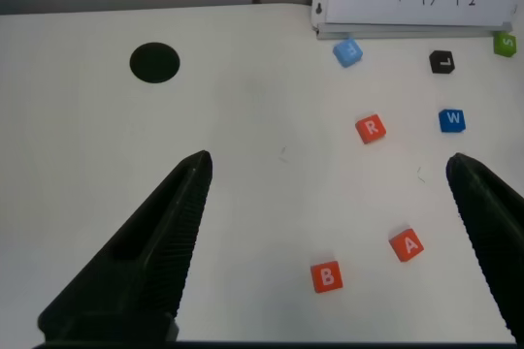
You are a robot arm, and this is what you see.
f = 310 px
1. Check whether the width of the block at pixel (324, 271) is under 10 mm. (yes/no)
no
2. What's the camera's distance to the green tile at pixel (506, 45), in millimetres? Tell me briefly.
Maybe 493 mm.
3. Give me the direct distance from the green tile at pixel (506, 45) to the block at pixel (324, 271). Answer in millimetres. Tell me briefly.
Best guess: 457 mm.
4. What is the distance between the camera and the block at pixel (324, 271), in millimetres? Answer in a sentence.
I'd say 349 mm.
